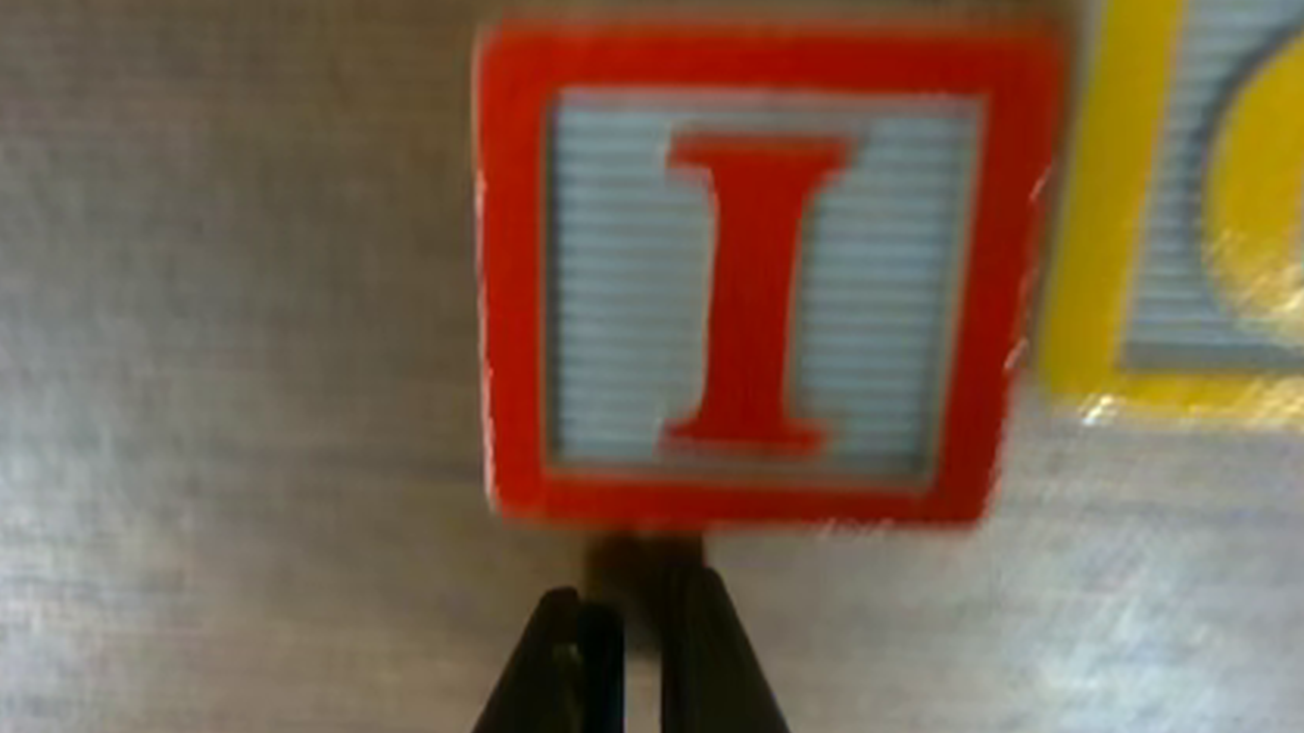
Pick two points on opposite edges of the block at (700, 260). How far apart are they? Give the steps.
Actual size ≈ 3.1 cm
Edge pixels: (481, 260), (1027, 260)
Apparent size = 1027 − 481 = 546 px
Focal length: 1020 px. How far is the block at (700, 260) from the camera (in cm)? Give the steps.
Distance from the camera = focal length × actual size ÷ apparent size = 1020 × 3.1 ÷ 546 = 5.8 cm
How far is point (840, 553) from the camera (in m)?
0.098
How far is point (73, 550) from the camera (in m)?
0.103
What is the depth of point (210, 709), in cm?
10.9
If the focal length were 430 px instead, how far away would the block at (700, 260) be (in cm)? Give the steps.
Distance from the camera = focal length × actual size ÷ apparent size = 430 × 3.1 ÷ 546 = 2.4 cm
